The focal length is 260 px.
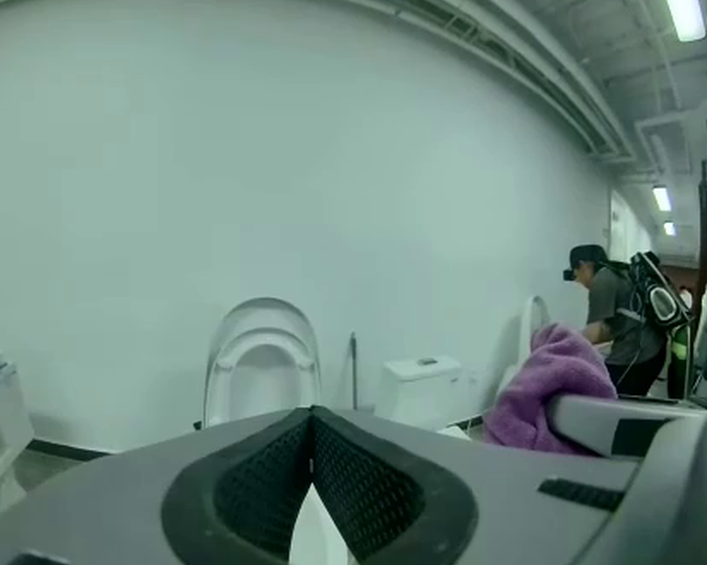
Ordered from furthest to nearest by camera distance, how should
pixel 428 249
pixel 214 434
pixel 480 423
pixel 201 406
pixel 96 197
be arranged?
pixel 480 423
pixel 428 249
pixel 201 406
pixel 96 197
pixel 214 434

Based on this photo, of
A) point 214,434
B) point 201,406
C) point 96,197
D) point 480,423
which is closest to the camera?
point 214,434

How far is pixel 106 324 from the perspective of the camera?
31.95 inches

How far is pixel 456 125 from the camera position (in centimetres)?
147.6

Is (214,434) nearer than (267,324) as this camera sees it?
Yes

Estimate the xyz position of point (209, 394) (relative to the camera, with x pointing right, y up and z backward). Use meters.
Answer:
(-0.429, -0.352, -0.684)

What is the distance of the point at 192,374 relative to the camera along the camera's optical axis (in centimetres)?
100.0

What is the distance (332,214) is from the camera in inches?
47.21

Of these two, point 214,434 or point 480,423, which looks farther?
point 480,423

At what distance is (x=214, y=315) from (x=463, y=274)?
4.622 feet

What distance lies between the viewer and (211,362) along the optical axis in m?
0.702

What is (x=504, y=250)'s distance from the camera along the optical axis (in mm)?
1755

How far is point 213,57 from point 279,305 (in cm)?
119.9

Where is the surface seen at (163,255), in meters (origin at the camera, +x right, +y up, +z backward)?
(-0.783, 0.110, -0.899)

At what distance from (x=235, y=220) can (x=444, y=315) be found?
1.270 m

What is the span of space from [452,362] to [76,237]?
1.779 m

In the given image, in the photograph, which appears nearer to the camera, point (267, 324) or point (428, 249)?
point (267, 324)

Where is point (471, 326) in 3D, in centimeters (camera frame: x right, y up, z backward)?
(77.9, -28.5, -168.3)

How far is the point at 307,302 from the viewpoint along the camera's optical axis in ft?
3.909

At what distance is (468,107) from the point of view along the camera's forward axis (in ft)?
4.962

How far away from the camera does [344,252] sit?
124.6 centimetres

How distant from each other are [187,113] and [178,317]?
910mm

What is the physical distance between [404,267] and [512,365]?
1276 mm
